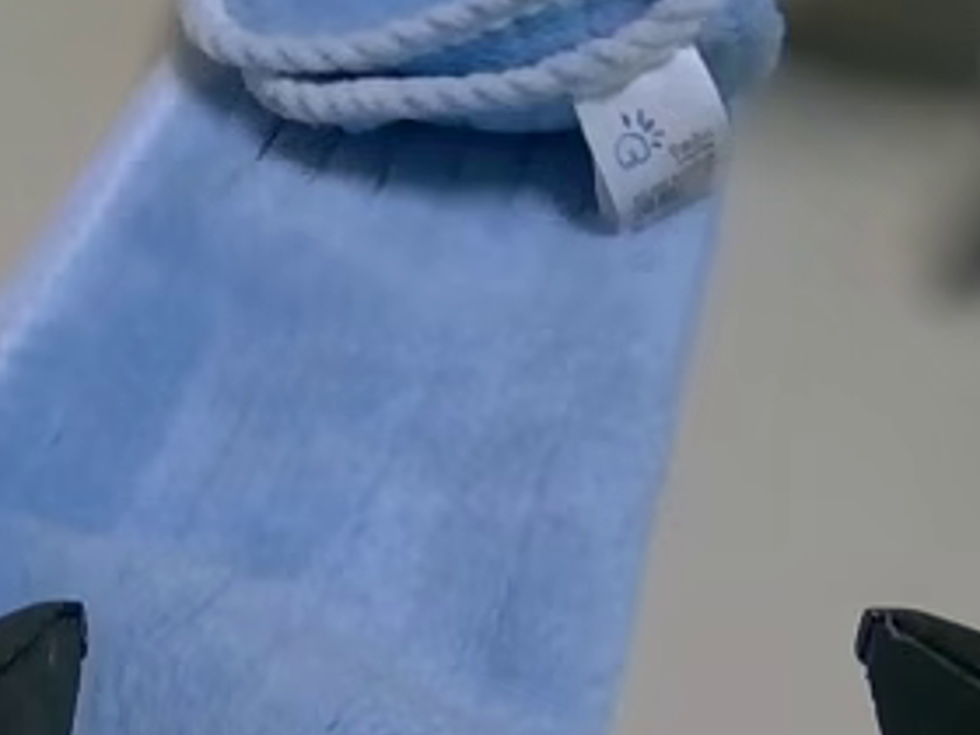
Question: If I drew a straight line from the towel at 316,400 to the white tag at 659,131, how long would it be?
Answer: Roughly 75 millimetres

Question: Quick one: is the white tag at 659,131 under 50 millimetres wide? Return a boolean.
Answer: True

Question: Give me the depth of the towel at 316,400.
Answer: Roughly 217 millimetres

